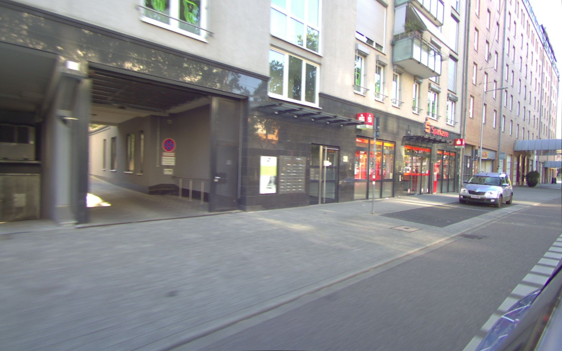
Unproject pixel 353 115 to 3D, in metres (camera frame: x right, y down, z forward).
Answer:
(3.37, -2.44, 12.92)

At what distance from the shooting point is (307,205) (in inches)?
429

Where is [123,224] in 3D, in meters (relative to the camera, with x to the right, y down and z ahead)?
(-3.52, 1.16, 6.65)

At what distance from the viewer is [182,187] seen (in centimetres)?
1288

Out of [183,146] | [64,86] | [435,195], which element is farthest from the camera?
[435,195]

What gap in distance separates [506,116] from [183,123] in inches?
1398

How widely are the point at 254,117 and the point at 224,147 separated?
135 cm

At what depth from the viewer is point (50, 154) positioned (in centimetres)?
3751

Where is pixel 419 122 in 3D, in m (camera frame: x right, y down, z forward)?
(8.51, -2.83, 17.33)

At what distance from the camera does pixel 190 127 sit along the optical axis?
40.5ft

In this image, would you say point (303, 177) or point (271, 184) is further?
point (303, 177)

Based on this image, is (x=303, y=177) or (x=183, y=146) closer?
(x=303, y=177)

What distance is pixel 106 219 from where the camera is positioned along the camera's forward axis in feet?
23.2

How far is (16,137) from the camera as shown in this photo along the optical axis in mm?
13812

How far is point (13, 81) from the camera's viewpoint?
29.7ft

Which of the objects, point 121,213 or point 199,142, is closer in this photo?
point 121,213

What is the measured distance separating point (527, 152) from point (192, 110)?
4689cm

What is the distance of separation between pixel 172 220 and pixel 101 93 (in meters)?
5.35

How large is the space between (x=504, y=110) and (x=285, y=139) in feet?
103

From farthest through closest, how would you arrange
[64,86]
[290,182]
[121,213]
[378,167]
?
1. [378,167]
2. [290,182]
3. [121,213]
4. [64,86]

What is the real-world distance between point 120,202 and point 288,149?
6.23 metres

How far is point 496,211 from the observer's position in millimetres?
11329

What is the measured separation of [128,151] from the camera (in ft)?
53.7
